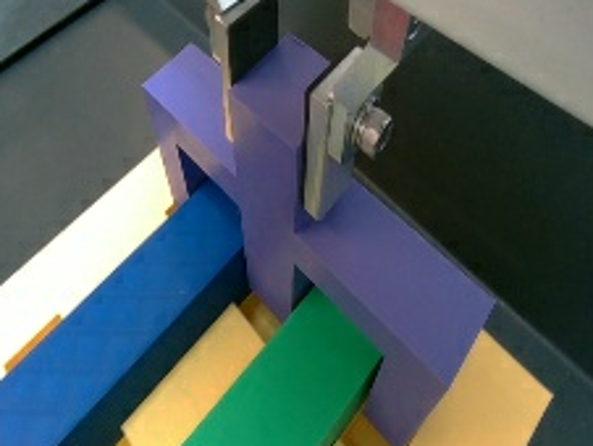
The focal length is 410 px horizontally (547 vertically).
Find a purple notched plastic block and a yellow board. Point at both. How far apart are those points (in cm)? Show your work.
Purple notched plastic block: at (426, 316), depth ≈ 13.6 cm
Yellow board: at (161, 423), depth ≈ 19.0 cm
Gap across the image ≈ 11.1 cm
Depth gap = 19.0 - 13.6 = 5.4 cm
Total distance = √(gap across the image² + depth gap²) = √(11.1² + 5.4²) = 12.3 cm
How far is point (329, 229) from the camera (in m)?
0.152
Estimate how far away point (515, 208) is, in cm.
23.4
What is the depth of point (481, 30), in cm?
6.8
